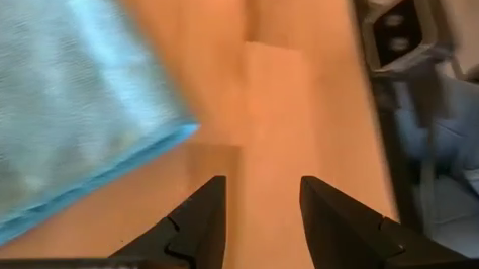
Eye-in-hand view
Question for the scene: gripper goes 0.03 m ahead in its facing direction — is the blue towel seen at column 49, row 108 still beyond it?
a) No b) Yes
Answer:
b
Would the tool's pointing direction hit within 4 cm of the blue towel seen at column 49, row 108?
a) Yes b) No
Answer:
b
